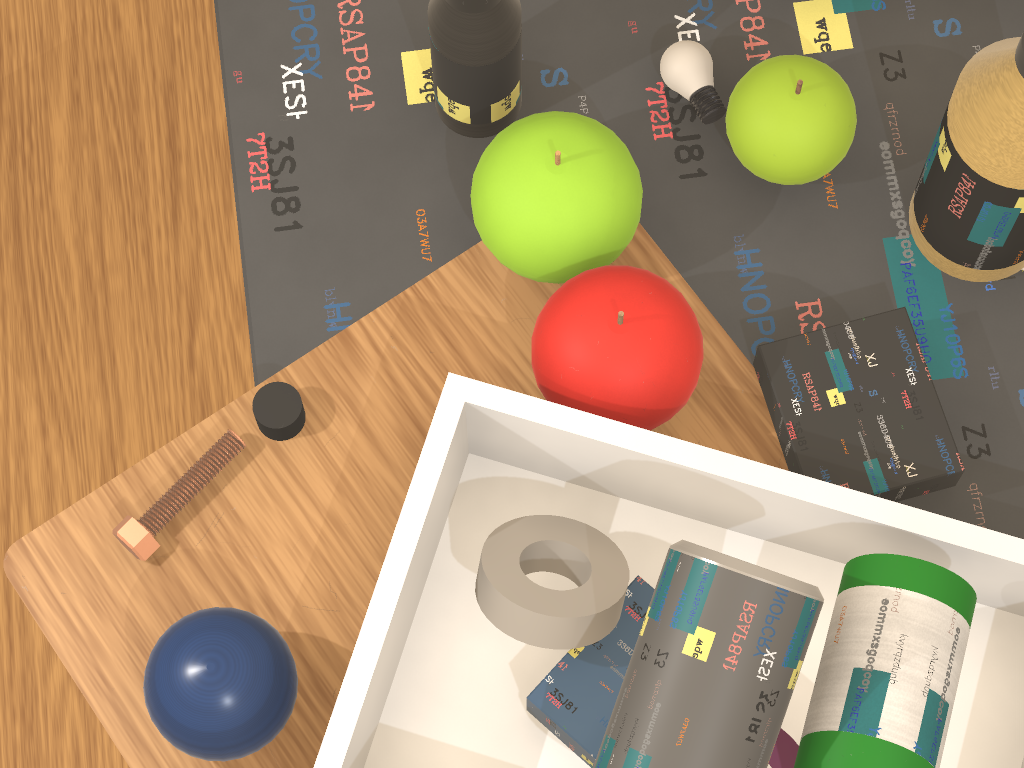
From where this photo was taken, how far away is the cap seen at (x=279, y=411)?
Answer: 102.3 cm
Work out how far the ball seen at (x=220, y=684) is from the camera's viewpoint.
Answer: 93.1 cm
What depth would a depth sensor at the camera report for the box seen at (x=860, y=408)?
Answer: 101.3 cm
